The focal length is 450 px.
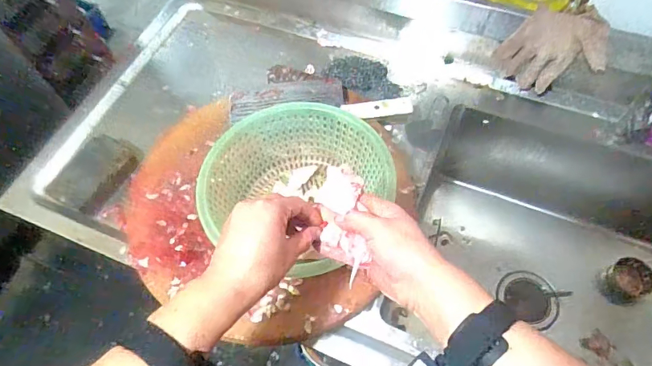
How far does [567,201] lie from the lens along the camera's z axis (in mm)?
899

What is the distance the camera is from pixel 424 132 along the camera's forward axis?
2.447ft

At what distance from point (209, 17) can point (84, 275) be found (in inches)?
39.80

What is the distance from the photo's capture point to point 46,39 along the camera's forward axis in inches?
51.66

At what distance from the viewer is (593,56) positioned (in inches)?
26.91

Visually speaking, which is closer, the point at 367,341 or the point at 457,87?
the point at 367,341

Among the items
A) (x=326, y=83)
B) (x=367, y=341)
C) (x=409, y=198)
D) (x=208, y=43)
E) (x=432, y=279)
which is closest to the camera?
(x=432, y=279)

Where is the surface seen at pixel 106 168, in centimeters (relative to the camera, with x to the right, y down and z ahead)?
(-33.6, -2.3, 68.6)

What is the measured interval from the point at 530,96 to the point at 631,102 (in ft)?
0.48

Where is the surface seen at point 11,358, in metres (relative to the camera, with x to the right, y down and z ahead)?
(-0.945, 0.527, 1.345)

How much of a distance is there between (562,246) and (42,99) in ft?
4.74

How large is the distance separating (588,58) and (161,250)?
0.70m

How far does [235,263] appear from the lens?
37.1cm

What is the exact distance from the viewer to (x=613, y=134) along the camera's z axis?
73.0 cm

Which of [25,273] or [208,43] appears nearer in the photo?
[208,43]

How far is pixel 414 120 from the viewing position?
0.76 m

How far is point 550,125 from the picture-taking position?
0.79m

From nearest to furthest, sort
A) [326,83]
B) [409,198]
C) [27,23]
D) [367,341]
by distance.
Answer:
[367,341], [409,198], [326,83], [27,23]

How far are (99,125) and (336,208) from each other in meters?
0.54

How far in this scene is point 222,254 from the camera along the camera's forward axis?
1.252 feet

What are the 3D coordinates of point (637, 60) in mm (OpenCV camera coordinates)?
(462, -182, 665)

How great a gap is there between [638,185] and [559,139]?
0.571ft

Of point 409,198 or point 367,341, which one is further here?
point 409,198
